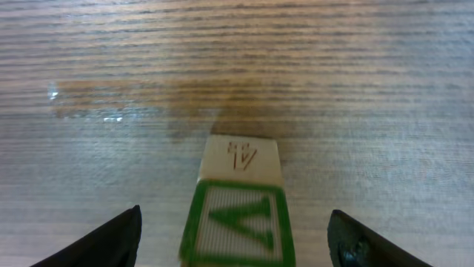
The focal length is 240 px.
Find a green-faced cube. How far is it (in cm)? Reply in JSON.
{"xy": [238, 230], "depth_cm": 6.6}
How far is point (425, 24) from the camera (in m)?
0.081
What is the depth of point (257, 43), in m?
0.088
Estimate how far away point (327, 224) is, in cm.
13.7
